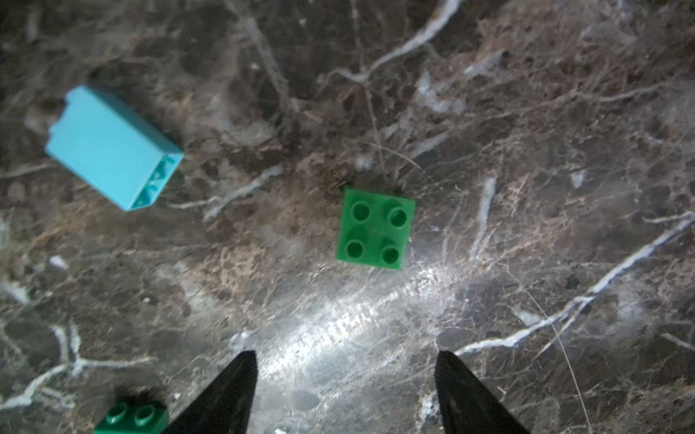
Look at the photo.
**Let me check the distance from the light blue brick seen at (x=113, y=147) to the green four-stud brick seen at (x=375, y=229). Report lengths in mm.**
117

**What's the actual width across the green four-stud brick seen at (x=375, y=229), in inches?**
1.2

